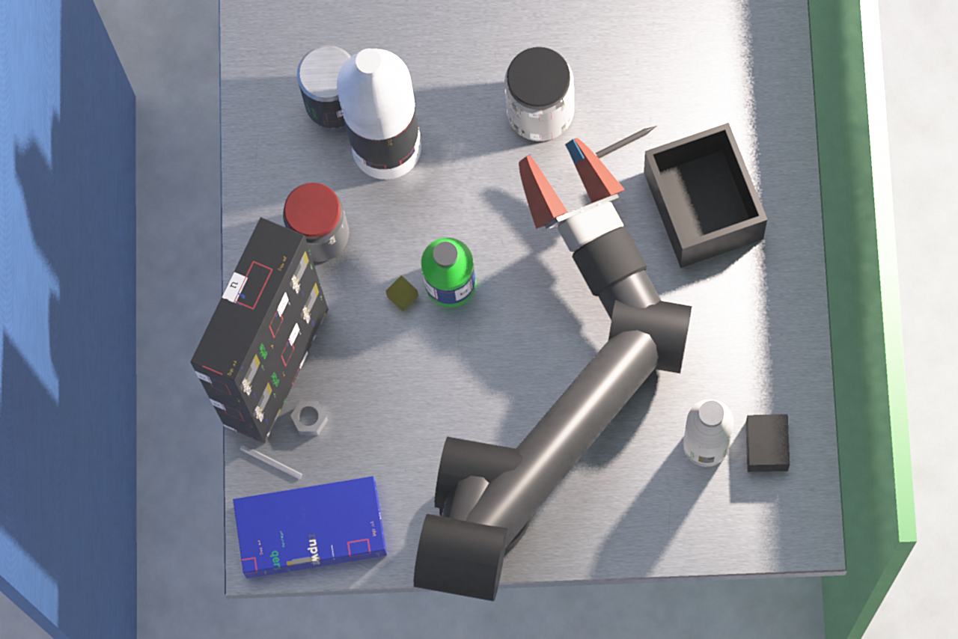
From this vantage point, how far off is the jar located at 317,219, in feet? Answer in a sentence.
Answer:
The distance from the camera to the jar located at 317,219 is 11.7ft.
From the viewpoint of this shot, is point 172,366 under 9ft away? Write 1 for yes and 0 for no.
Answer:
0
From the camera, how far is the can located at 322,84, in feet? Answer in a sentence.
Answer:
The distance from the camera to the can located at 322,84 is 11.8ft.
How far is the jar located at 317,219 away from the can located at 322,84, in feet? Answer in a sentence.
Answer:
The distance separating the jar located at 317,219 and the can located at 322,84 is roughly 0.6ft.
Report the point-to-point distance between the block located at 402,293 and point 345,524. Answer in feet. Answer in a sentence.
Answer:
The Euclidean distance from the block located at 402,293 to point 345,524 measures 1.0ft.
